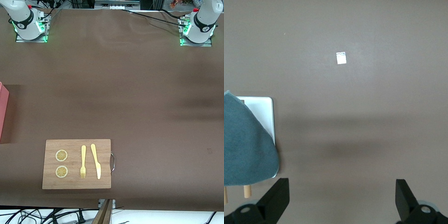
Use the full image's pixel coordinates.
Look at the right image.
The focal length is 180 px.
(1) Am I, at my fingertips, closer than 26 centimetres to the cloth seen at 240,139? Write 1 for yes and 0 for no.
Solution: 0
